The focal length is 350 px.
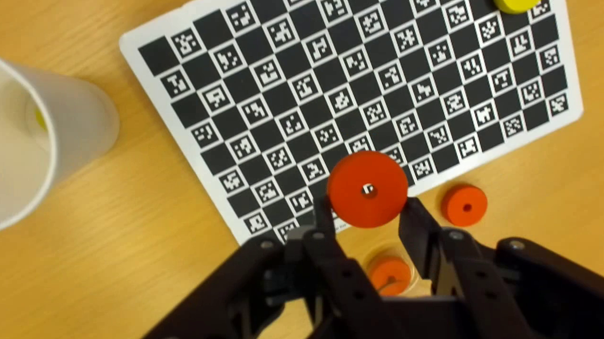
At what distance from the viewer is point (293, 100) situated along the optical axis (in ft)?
0.83

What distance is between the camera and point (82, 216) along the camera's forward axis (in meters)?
0.27

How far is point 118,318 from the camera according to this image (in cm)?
29.6

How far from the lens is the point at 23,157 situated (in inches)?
8.97

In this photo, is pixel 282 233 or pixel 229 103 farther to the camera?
pixel 282 233

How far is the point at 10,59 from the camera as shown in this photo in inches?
9.52

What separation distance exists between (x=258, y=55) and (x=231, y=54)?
0.058 ft

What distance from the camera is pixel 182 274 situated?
0.29m

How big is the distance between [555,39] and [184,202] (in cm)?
31.0

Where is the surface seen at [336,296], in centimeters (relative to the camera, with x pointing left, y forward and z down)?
(-0.9, 8.7, 3.2)

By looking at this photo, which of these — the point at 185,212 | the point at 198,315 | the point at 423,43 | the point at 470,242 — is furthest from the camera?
the point at 185,212

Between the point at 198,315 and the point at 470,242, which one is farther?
the point at 470,242

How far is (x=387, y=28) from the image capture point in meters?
0.24

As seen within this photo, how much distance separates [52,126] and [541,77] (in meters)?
0.32

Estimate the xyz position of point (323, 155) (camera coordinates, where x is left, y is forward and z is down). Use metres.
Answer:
(-0.017, 0.267, -0.011)

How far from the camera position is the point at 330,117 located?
25.9cm

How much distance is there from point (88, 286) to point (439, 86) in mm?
321
